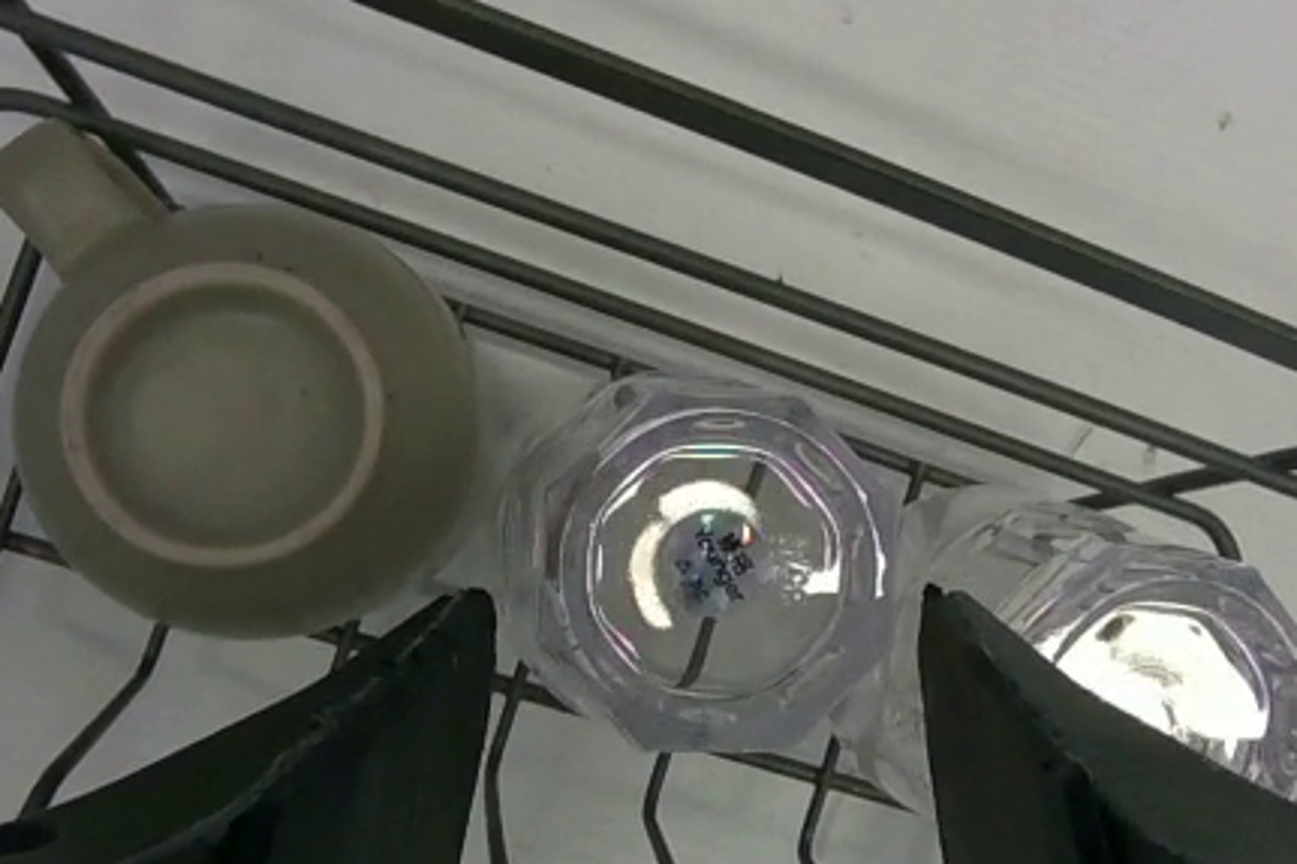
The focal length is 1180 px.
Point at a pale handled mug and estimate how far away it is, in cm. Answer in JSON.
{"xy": [233, 413], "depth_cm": 14.9}
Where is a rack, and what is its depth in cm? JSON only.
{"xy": [985, 233], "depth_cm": 13.4}
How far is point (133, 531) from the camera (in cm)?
14.6
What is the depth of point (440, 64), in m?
0.230
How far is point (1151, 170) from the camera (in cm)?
25.3
